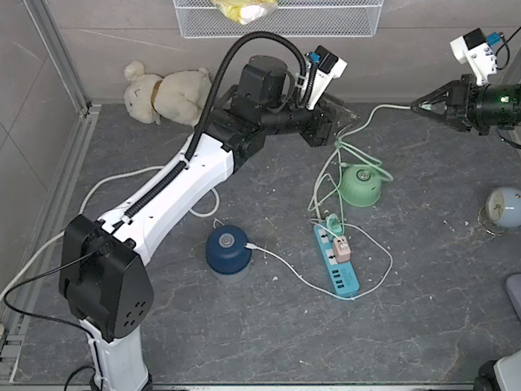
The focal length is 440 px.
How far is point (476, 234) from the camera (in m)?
0.977
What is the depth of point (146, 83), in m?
1.136
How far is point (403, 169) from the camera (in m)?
1.089
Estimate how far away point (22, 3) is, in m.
0.989
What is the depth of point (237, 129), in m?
0.595
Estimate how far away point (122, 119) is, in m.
1.188
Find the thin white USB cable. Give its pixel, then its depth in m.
(388, 252), 0.939 m
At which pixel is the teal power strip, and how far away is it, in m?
(343, 281), 0.876 m
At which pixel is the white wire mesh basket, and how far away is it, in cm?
(307, 2), 90.6 cm
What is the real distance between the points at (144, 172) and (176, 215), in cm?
58.7
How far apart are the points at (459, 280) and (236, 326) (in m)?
0.467
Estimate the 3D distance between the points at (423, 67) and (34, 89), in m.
0.986
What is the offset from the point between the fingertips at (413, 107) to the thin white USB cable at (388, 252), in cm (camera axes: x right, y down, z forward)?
2.8, 29.4, 24.7
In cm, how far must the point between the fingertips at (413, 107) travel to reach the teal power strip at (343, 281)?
38.9
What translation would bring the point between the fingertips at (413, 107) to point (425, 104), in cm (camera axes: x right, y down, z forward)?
1.4, -0.4, -1.6
